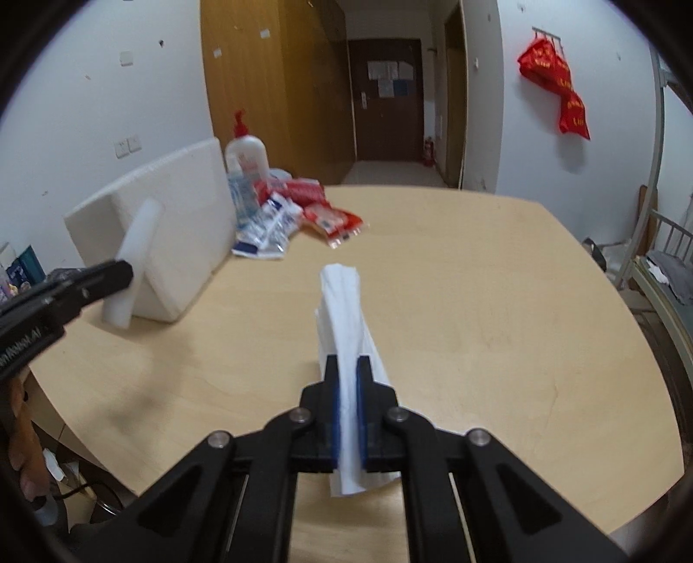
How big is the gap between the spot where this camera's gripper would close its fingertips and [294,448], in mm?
65

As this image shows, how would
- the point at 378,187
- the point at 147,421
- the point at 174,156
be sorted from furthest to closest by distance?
the point at 378,187, the point at 174,156, the point at 147,421

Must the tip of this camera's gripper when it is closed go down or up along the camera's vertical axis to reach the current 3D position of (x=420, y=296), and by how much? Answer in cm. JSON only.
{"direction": "up", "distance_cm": 3.5}

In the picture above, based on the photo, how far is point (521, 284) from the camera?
0.845ft

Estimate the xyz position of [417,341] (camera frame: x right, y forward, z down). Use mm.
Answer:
(59, 214, 39)

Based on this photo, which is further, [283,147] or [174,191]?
[283,147]

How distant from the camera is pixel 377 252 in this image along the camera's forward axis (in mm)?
322

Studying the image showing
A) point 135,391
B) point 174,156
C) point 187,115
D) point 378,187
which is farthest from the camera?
point 187,115

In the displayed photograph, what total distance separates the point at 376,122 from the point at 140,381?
13.599 ft

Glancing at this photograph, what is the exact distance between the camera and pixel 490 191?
141.9 centimetres

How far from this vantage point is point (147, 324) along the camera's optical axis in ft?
0.820

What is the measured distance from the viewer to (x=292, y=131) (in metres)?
1.460

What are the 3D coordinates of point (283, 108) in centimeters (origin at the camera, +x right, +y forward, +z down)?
(-39.4, 131.2, -115.5)

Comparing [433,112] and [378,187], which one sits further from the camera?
[433,112]

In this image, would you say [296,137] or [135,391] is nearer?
[135,391]

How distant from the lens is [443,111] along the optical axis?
2.476 metres

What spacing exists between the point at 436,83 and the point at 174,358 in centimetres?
399.8

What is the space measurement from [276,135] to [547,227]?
5.323ft

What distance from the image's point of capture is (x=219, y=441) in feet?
0.200

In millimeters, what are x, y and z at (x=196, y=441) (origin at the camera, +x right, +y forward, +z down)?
(-111, 150, 108)

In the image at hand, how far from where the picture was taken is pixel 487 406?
16.0cm

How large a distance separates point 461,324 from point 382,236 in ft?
0.575

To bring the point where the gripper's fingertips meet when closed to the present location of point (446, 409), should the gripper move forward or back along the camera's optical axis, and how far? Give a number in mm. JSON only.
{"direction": "forward", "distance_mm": 35}

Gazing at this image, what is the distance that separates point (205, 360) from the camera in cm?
21.0

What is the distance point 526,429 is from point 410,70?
4.219m

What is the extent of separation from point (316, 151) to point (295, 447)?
2.254 metres

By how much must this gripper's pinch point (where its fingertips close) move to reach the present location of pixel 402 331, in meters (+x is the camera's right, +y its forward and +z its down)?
(0.046, 0.094, -0.005)
